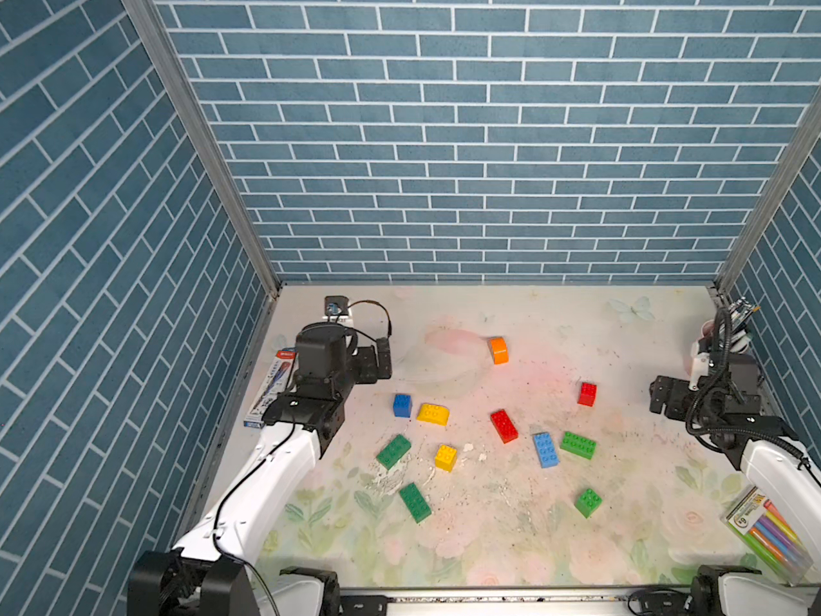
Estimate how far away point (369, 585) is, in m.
0.792
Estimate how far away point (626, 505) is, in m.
0.881
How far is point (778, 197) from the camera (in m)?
1.052
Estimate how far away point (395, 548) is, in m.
0.828
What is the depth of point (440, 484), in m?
0.901
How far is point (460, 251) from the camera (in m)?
1.199
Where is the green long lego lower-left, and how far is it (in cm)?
(411, 495), 87.3 cm
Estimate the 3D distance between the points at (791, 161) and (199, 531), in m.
1.179
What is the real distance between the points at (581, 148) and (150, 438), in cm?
97.0
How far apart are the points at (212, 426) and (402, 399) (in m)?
0.417
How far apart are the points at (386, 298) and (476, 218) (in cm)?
31.3
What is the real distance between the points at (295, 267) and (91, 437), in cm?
64.0
